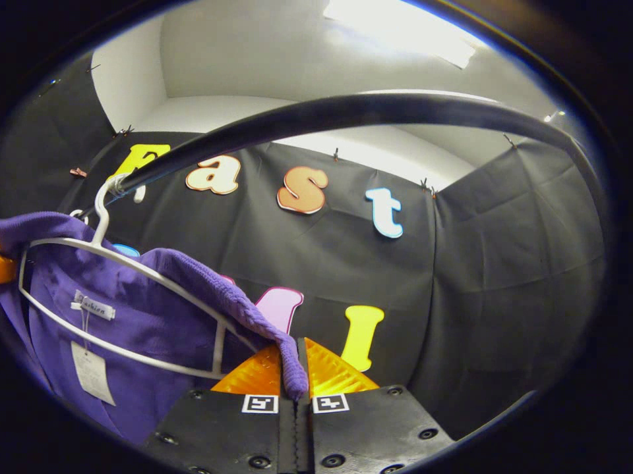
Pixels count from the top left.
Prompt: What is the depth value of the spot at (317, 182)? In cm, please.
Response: 85.6 cm.

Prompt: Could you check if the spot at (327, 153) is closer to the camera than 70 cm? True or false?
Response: False.

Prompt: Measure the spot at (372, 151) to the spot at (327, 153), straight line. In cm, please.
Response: 58.6 cm.

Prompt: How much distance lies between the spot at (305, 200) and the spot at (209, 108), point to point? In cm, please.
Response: 134.5 cm.

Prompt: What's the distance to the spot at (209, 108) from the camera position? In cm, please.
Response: 123.6 cm.

